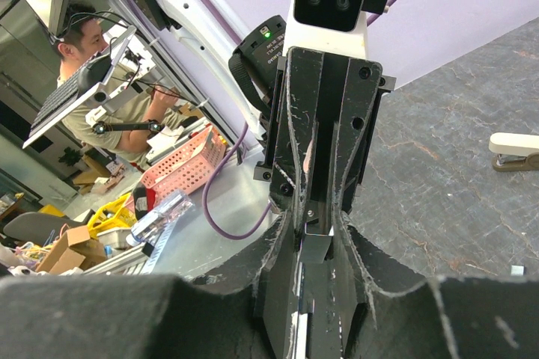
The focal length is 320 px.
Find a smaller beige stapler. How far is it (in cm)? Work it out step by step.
Pixel: (523, 149)
Edge pixels: (520, 134), (521, 169)
Apparent size = √((521 - 520)² + (169 - 134)²) = 35 px
Physical size ≈ 4.4 cm
Depth = focal length · physical size / apparent size = 320 · 4.4 / 35 = 40.2 cm
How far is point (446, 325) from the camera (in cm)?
3.1
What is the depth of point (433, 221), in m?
0.410
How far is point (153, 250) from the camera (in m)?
0.777
